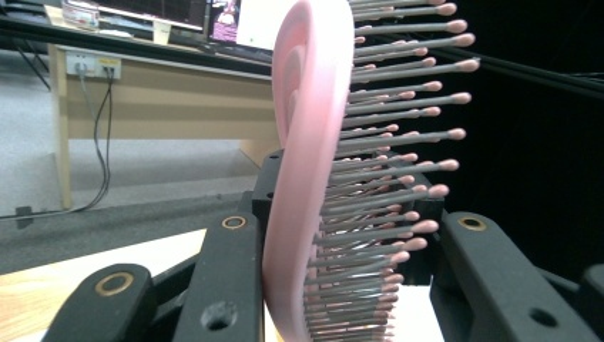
[INFO] the brush observed depth (cm): 6.0
